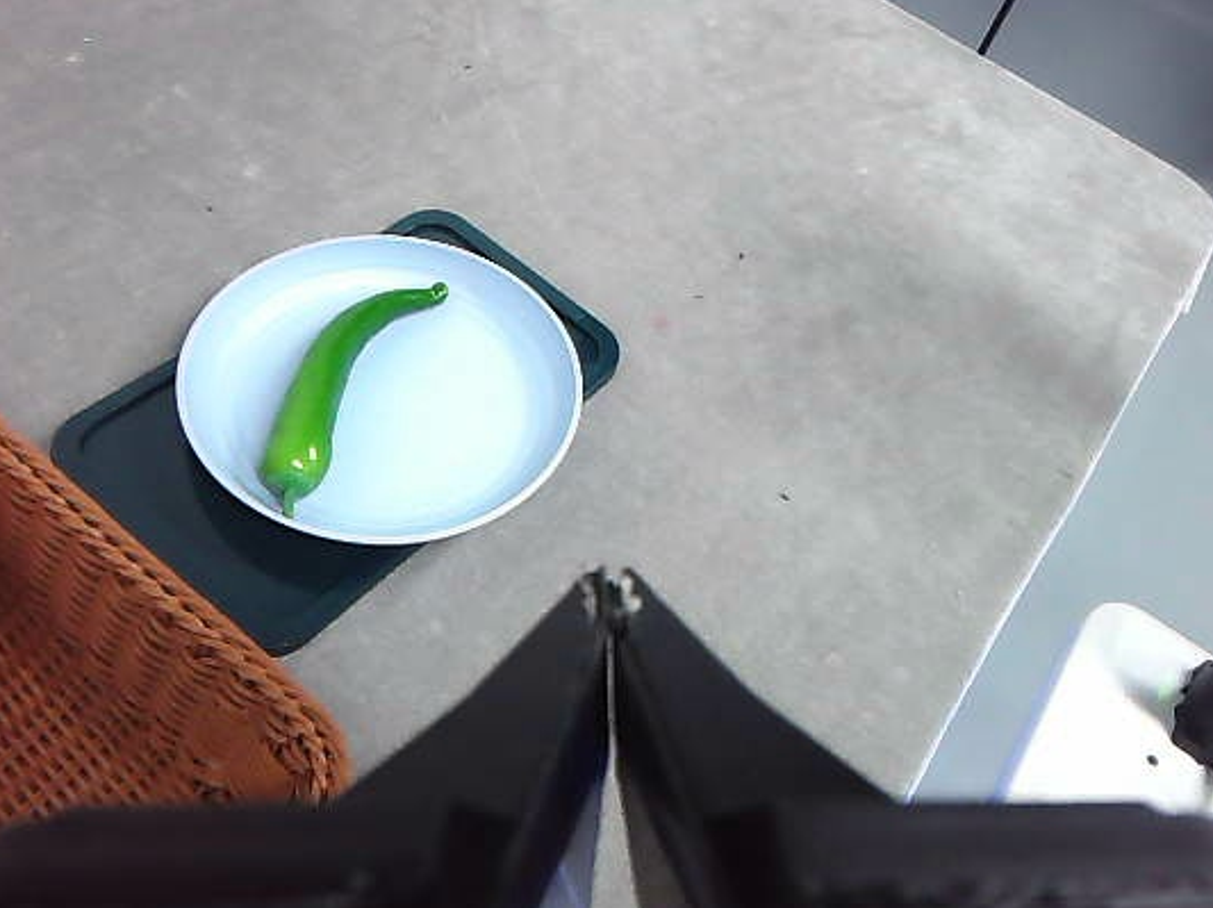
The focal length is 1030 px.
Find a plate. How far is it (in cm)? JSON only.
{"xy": [460, 406], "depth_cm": 55.9}
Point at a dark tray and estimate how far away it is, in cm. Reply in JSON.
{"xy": [283, 581], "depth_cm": 47.9}
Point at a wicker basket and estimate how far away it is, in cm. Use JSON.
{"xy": [121, 690], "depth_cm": 42.4}
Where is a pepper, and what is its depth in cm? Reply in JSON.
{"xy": [299, 451], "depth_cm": 49.8}
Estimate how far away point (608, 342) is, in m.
0.608
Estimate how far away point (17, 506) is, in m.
0.427
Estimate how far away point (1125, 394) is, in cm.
67.6
